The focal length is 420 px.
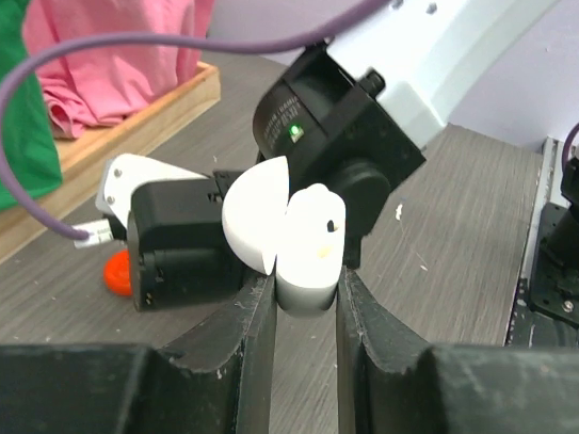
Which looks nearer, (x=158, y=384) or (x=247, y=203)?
(x=158, y=384)

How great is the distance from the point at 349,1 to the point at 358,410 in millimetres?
777

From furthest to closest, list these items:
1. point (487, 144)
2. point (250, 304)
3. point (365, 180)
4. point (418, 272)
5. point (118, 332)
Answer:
point (487, 144), point (418, 272), point (118, 332), point (365, 180), point (250, 304)

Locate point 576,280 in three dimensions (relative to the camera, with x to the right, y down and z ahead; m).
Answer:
(0.312, 0.069, 0.435)

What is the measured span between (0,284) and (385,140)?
1.213 feet

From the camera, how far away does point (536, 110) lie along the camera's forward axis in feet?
2.24

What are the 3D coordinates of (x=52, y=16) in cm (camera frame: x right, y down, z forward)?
(-30.5, -25.9, 55.7)

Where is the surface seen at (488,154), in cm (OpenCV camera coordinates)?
(31.1, -9.8, 63.8)

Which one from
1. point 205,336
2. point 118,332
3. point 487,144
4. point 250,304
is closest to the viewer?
point 205,336

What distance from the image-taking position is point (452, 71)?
0.19 metres

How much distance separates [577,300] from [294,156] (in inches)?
15.33

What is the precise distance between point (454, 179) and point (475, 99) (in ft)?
0.74

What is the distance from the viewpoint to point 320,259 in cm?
12.8

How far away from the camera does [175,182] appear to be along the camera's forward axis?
222 mm

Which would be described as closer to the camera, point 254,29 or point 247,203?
point 247,203

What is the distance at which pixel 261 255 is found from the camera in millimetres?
123

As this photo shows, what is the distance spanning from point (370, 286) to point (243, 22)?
0.66m

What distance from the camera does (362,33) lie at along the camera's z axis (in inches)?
7.83

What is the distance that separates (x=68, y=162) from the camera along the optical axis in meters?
0.44

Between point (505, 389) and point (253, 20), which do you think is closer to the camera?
point (505, 389)

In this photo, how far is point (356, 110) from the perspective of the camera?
0.18 meters

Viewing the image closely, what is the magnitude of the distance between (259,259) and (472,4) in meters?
0.14

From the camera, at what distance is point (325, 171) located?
19.4cm
